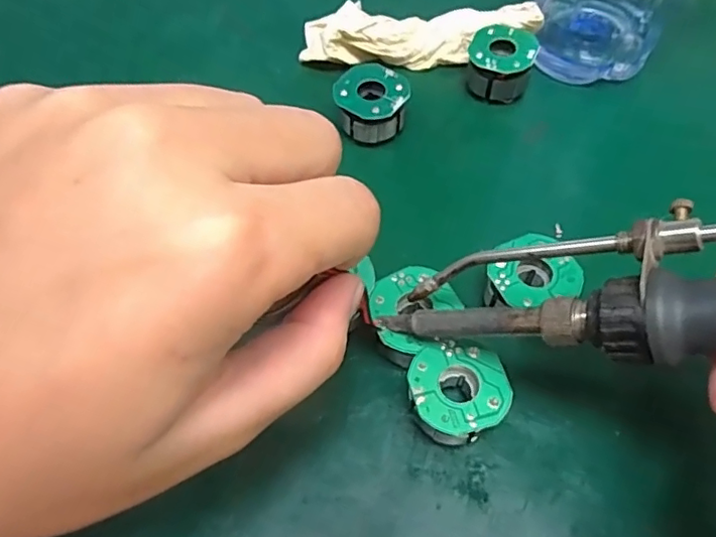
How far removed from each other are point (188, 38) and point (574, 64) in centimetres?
19.7

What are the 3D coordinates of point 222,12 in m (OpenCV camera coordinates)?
(-0.074, -0.139, 0.313)

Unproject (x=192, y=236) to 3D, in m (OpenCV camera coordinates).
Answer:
(-0.025, -0.005, 0.086)

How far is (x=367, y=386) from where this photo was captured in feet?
0.64

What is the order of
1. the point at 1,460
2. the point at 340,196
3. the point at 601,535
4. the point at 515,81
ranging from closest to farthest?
the point at 1,460
the point at 340,196
the point at 601,535
the point at 515,81

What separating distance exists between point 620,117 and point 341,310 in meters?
0.20

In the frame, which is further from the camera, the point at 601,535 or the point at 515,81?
the point at 515,81

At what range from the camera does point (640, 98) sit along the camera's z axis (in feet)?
0.89

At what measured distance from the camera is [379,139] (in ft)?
0.82

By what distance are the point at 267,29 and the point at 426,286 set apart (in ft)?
0.67

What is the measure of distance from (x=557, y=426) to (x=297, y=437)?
0.09 metres

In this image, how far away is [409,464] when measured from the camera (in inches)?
7.11

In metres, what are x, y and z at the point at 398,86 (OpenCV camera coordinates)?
(0.018, -0.079, 0.248)

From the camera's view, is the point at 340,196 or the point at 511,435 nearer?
the point at 340,196

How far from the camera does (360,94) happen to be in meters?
0.25

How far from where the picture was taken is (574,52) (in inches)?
11.18

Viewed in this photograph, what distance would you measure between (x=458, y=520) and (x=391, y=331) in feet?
0.20

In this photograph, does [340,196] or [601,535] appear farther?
[601,535]

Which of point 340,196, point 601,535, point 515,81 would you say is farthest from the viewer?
point 515,81

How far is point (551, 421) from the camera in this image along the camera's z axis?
0.616 feet

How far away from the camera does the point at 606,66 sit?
0.28 m

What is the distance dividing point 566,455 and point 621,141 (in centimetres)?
15.2

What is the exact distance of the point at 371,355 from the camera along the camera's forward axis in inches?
7.82
